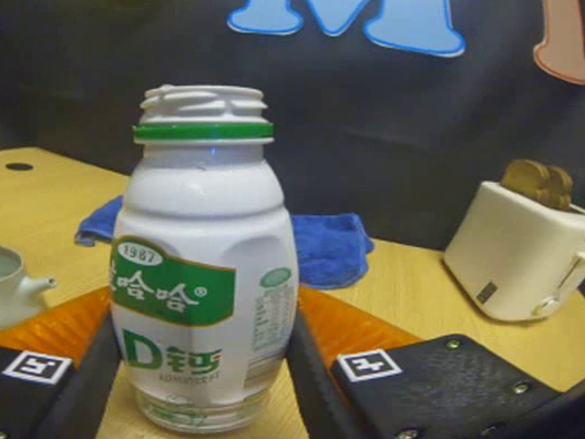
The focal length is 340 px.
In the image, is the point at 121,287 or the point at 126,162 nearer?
the point at 121,287

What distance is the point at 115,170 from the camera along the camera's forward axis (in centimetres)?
56.4

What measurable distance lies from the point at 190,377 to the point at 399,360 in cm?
6.7

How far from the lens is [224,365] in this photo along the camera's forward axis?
0.10 metres

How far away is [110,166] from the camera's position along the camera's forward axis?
563 millimetres

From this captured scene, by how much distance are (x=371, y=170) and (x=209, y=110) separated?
447 millimetres

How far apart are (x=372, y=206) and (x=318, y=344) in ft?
1.43

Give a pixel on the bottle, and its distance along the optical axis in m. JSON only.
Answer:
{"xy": [203, 261], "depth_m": 0.083}

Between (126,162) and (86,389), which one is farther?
(126,162)

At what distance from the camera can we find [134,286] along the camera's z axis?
3.38 inches

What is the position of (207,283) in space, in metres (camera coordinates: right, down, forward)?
(-0.021, 0.019, 0.085)

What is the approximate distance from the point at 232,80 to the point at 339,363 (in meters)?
0.49

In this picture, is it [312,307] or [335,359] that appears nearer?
[335,359]

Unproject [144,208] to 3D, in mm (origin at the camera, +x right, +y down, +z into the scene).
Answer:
(-39, -3, 82)

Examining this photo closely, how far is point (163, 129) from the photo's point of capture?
0.260 ft

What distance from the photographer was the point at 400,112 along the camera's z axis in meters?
0.47

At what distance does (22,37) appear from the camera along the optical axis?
0.41m

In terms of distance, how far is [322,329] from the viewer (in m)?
0.11
